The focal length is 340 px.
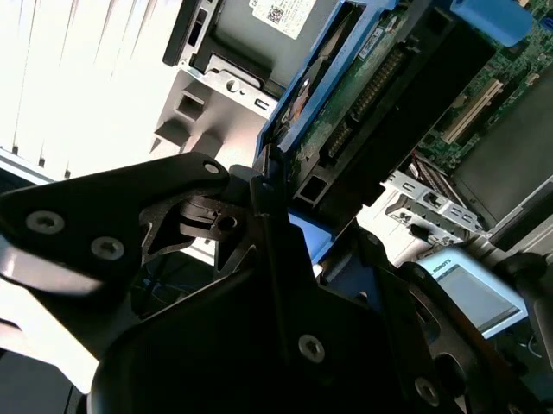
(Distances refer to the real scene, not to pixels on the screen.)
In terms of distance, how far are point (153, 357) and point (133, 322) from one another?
0.013 m

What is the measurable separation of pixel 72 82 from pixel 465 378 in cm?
51.8

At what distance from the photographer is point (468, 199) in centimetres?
40.5

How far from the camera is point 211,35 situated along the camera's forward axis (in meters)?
0.255

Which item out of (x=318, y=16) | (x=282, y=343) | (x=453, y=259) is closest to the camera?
(x=282, y=343)

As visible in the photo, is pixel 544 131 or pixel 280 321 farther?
pixel 544 131

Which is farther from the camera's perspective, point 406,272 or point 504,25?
point 406,272

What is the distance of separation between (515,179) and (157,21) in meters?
0.433

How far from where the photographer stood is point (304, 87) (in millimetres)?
174

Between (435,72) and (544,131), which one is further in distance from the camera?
(544,131)

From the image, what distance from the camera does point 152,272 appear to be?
1411 millimetres

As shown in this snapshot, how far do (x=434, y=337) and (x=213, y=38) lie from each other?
0.245 meters

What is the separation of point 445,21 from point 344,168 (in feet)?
0.163

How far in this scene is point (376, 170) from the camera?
114 mm

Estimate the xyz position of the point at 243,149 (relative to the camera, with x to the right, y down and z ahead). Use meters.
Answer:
(-0.044, -0.077, 0.473)

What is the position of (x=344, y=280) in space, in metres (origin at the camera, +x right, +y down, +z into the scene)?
(0.024, 0.026, 0.119)

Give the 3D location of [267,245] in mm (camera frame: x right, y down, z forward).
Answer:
(-2, 10, 89)

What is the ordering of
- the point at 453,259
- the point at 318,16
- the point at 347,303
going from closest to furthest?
the point at 347,303 → the point at 318,16 → the point at 453,259

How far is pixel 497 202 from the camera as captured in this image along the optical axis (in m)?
0.357

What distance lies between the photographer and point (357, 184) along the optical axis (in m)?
0.117

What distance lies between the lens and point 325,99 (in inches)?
5.25

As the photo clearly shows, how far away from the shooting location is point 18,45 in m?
0.424

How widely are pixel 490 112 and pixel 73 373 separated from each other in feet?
1.573
